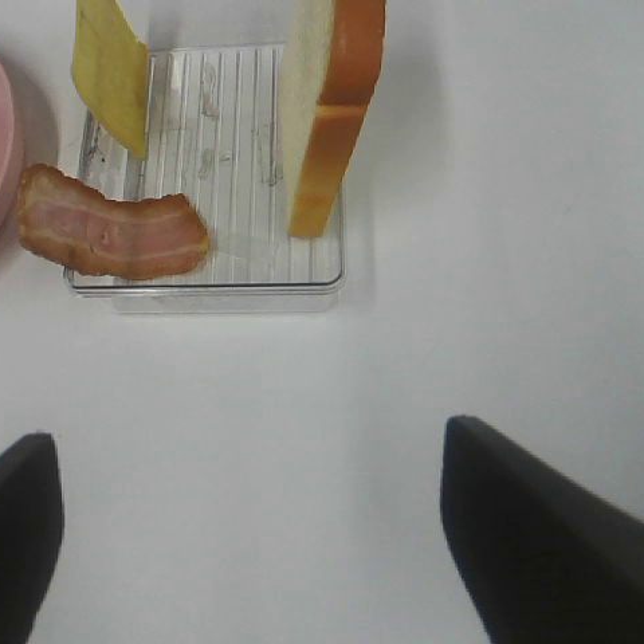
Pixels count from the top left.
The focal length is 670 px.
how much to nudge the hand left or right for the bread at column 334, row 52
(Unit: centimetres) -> right: 3.9
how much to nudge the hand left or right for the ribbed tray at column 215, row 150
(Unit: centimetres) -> left: 0.8
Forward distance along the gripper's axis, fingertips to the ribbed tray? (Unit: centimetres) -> 30.0
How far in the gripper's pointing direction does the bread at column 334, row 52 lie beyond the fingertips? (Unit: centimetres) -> 16.8
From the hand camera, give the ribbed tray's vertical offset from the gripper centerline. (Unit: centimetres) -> up: 1.2
